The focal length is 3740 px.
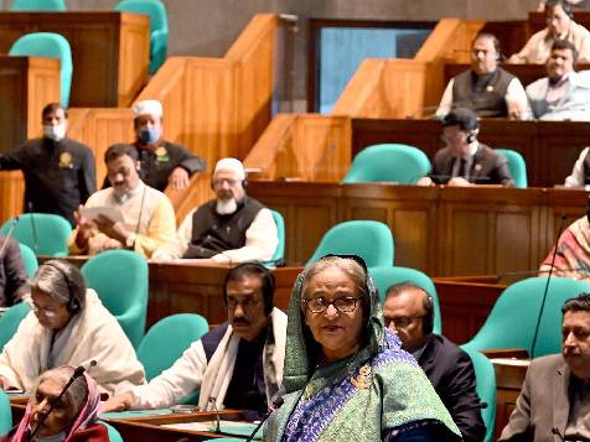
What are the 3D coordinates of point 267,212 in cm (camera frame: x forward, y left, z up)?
(1356, 10, 3)

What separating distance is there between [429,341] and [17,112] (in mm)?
8593

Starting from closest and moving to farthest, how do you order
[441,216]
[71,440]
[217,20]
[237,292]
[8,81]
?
1. [71,440]
2. [237,292]
3. [441,216]
4. [8,81]
5. [217,20]

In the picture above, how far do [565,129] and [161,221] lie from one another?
7.68ft

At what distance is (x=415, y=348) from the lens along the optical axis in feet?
29.3

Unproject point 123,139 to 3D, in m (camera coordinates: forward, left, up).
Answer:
(17.92, 0.82, 0.39)

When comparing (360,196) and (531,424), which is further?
(360,196)

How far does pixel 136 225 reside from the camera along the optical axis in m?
14.2

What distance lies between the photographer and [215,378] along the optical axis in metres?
9.38

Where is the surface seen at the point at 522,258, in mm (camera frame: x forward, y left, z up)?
(14029, -855, -140)

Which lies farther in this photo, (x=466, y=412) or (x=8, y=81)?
(x=8, y=81)

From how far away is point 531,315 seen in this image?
35.0 ft

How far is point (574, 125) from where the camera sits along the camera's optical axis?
1576cm

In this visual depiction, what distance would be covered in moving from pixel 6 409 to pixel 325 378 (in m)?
3.12

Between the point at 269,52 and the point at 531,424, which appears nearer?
the point at 531,424

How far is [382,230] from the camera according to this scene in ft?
42.8

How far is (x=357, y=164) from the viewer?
1570cm

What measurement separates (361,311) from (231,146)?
44.4ft

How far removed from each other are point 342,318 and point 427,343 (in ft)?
11.3

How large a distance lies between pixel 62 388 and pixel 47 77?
1002 cm

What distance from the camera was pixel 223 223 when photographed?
44.6 feet

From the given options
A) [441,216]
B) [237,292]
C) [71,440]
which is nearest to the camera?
[71,440]

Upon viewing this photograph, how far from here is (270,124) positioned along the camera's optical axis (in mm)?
17969
